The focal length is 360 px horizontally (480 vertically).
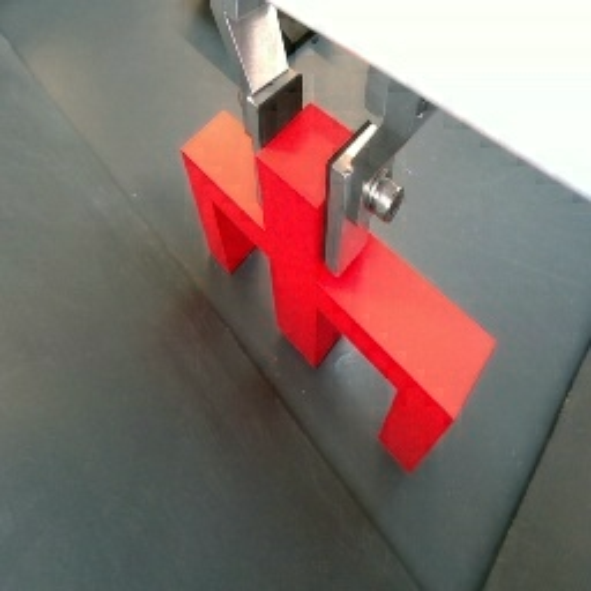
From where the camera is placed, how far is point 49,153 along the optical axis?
235mm

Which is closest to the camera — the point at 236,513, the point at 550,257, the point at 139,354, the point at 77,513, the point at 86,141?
the point at 77,513

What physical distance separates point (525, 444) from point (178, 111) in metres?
0.300

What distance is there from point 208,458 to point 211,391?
3.0 cm

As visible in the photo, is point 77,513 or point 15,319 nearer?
point 77,513

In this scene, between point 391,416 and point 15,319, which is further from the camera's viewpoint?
point 391,416

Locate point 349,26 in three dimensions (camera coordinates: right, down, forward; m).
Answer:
(0.013, -0.043, 0.076)

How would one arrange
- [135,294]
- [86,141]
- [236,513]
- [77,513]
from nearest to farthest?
[77,513]
[236,513]
[135,294]
[86,141]

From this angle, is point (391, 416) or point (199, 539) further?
point (391, 416)

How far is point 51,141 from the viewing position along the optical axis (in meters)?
0.247

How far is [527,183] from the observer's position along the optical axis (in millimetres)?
263

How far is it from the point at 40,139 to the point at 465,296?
0.291 meters

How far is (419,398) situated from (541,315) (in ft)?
0.476

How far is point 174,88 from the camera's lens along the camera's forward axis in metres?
0.308

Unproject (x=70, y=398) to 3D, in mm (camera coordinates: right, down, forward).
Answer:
(-79, 28, 130)

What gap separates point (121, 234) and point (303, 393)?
0.131 meters

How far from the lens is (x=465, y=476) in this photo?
189 millimetres

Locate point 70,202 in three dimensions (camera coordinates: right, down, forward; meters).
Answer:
(-0.129, -0.041, 0.211)

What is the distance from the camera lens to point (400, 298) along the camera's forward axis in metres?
0.140

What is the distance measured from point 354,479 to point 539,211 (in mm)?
196

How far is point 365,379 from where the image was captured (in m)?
0.210

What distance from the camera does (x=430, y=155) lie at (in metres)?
0.274

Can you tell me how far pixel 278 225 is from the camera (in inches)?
5.71
